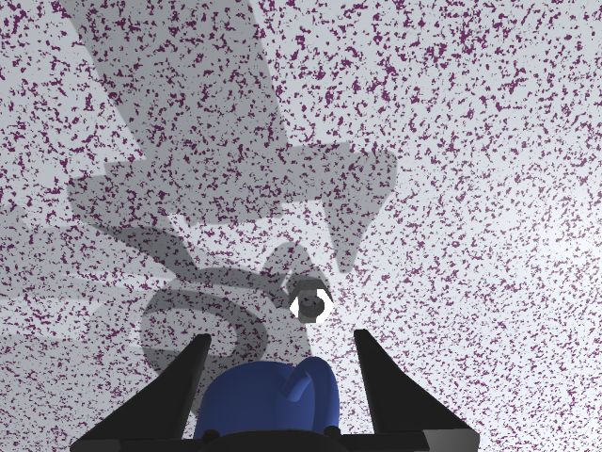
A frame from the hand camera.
Question: ok so point <410, 373> and point <525, 217>, which one is further away from the camera in this shot
Answer: point <410, 373>

Question: What depth would a depth sensor at the camera report for the nut @ <310, 311>? A rough figure will do.
Answer: 18cm

Question: Checking: how far is point <313, 250> from my camera right now? A rough figure will do.
Answer: 17cm

Question: Estimate how far the nut @ <310, 311> lies from point <468, 32> in the physical scene. A rough figure will do.
Answer: 14cm

Question: What's the distance from my viewpoint to point <413, 278>? A rough figure will do.
Answer: 18cm

